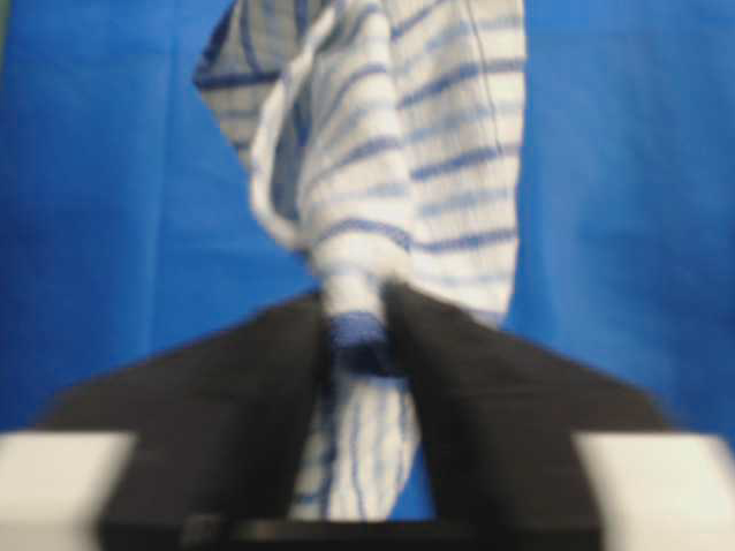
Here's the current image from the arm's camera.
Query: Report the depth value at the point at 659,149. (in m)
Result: About 0.633 m from the camera.
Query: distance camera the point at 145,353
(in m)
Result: About 0.110 m.
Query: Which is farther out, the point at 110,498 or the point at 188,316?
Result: Probably the point at 188,316.
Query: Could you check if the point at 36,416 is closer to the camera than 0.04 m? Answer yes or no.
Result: No
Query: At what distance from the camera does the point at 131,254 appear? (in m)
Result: About 0.620 m from the camera.
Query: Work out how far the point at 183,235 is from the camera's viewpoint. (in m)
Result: Close to 0.623 m.
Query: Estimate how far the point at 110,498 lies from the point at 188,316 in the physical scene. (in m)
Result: Straight line: 0.522 m.
